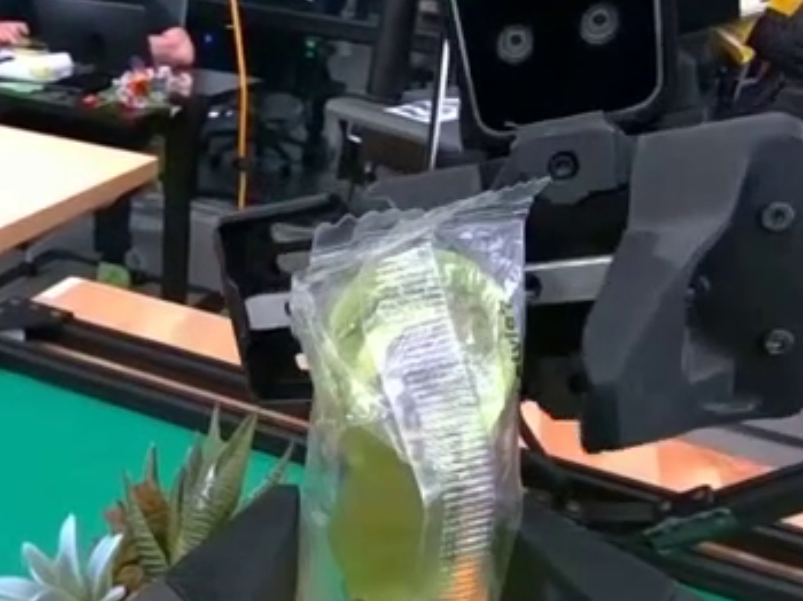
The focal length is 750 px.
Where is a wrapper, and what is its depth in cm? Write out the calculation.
Location: (409, 287)
Endpoints: (304, 482), (519, 496)
Size in pixels = sqrt((519 - 304)^2 + (496 - 482)^2) = 215 px
True size ≈ 2.9 cm
Depth = focal length * true size / size in pixels = 750 * 2.9 / 215 = 10.1 cm
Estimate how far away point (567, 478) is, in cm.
50.2
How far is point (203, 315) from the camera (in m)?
0.696
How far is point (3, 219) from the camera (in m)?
0.799
